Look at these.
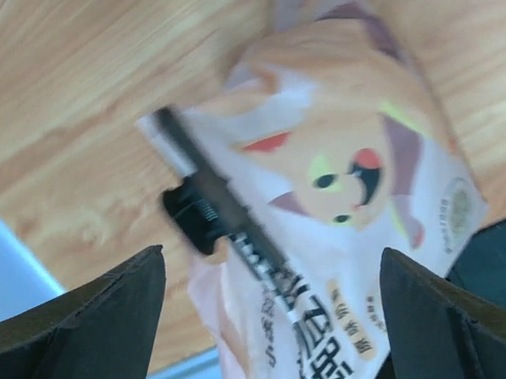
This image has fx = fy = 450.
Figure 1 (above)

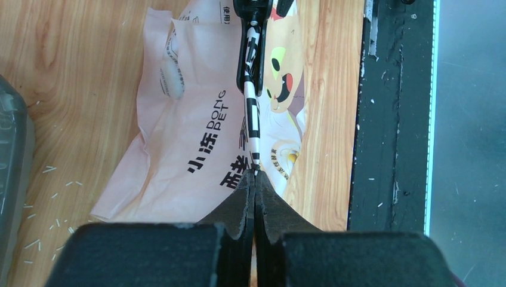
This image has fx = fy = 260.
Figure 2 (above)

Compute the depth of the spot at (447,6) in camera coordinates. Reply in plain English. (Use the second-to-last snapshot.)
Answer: 0.308 meters from the camera.
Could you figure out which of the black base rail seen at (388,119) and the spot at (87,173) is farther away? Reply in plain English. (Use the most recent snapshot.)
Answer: The black base rail seen at (388,119) is farther.
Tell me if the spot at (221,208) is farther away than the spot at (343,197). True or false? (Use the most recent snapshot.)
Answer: false
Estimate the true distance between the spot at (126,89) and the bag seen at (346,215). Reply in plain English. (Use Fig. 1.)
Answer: Approximately 0.214 meters.
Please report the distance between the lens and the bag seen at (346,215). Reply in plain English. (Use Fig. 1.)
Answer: That's 0.257 meters.
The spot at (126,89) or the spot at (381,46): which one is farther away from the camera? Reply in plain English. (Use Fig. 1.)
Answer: It's the spot at (126,89).
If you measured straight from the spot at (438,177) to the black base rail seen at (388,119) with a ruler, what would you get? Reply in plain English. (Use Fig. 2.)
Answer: Roughly 0.116 meters in a straight line.
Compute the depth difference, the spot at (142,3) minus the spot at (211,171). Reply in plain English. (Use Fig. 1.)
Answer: The spot at (142,3) is 0.114 meters farther back.
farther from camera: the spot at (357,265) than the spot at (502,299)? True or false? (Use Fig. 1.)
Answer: false
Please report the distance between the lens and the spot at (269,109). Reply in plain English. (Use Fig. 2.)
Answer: Maybe 0.191 meters.
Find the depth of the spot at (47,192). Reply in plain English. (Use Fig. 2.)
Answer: 0.248 meters, roughly.
